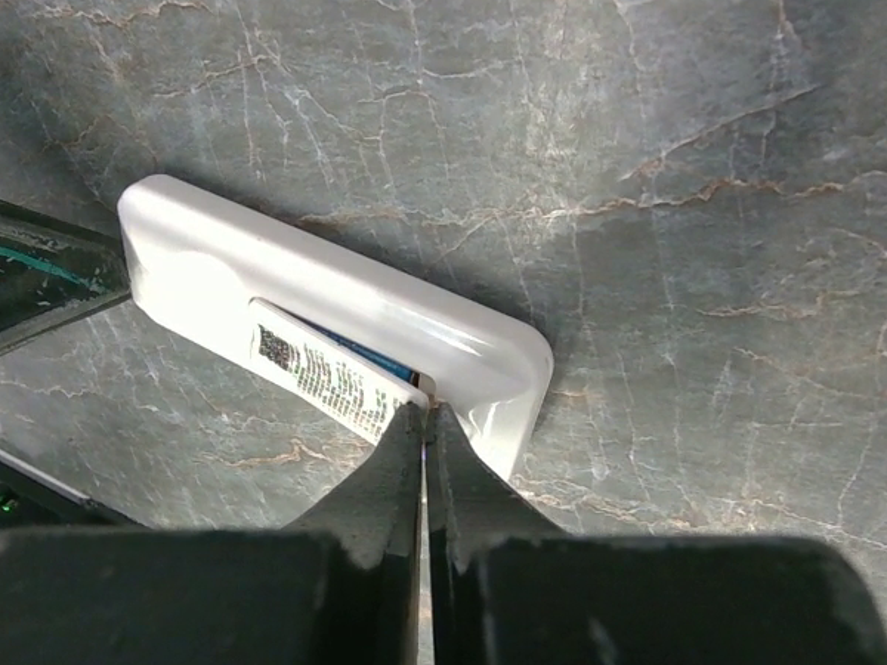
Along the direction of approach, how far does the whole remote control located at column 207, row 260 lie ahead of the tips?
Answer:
4.2 cm.
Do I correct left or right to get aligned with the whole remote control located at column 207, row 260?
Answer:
Left.
